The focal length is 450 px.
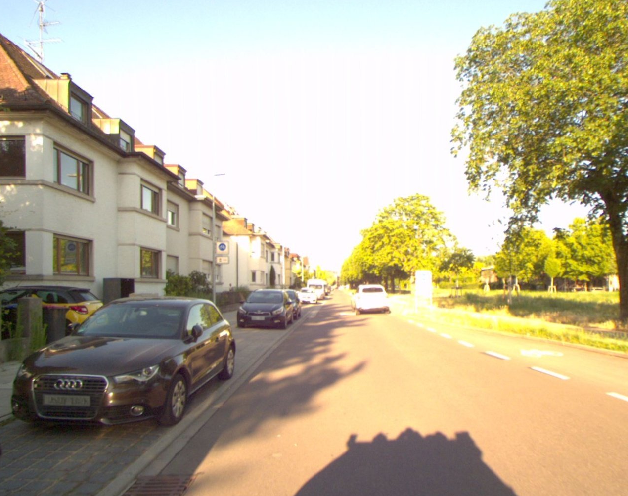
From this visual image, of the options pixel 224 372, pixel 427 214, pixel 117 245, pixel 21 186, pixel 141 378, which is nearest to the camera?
pixel 141 378

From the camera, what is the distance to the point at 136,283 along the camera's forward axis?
63.4ft

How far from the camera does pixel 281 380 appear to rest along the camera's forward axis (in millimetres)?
7992

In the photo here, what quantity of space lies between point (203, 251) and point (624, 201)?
2278 cm

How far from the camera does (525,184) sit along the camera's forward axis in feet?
47.3

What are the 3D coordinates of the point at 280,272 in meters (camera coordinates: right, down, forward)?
(-4.48, 3.60, 64.25)

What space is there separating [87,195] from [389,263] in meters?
42.0

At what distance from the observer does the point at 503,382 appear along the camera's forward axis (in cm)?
725

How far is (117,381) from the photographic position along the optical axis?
454 centimetres

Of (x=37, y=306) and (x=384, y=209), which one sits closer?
(x=37, y=306)

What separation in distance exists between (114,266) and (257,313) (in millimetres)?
7199

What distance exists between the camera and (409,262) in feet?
176

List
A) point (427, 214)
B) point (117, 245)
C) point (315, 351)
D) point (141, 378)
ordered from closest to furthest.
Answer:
point (141, 378) → point (315, 351) → point (117, 245) → point (427, 214)

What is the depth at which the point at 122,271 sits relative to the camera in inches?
764

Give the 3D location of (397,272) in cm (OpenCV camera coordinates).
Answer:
(1183, 357, 6194)

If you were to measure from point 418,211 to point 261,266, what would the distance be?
18.5m

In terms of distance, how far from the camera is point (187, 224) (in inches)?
1113

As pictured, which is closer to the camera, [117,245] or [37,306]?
[37,306]

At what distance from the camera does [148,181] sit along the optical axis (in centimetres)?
2102

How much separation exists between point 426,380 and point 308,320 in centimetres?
1495

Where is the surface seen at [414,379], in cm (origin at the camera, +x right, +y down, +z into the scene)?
(184, 236, 784)

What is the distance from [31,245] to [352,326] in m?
11.9

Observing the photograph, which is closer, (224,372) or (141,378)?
(141,378)
